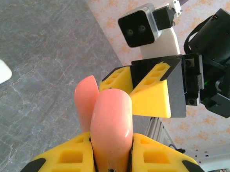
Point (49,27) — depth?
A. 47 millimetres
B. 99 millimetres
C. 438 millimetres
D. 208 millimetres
C. 438 millimetres
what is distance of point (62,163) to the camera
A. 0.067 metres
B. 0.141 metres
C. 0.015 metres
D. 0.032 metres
A. 0.067 metres
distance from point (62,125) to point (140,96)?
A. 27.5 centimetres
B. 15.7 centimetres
A. 27.5 centimetres
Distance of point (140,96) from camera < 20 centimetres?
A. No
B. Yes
B. Yes
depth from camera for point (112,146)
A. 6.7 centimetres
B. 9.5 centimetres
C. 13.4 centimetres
A. 6.7 centimetres
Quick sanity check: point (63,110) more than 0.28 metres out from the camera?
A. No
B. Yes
B. Yes
